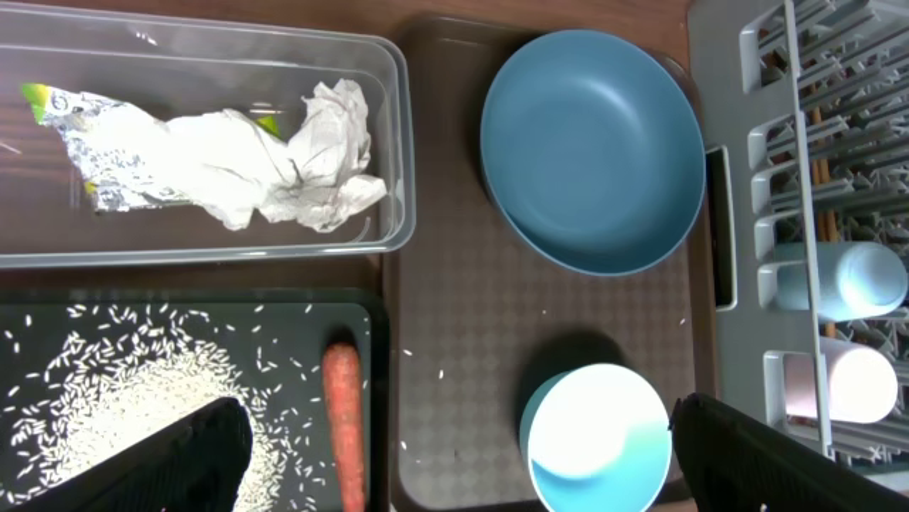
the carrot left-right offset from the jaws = 8 centimeters to the left
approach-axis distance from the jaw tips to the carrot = 19 centimeters
